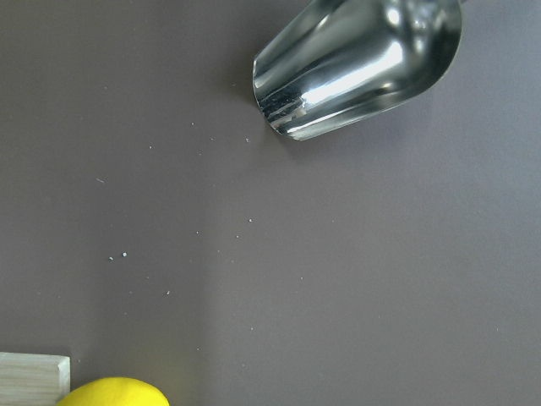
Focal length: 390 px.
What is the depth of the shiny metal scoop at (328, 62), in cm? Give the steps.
Physical size ~ 14.7 cm
Opposite edges: (254, 90), (460, 14)
Apparent size = sqrt((460 - 254)**2 + (90 - 14)**2) = 220 px
Distance from the camera = focal length * physical size / apparent size = 390 * 14.7 / 220 = 26.1 cm
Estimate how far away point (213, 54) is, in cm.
30.2
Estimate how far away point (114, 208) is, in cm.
30.9
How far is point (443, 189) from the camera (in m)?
0.310
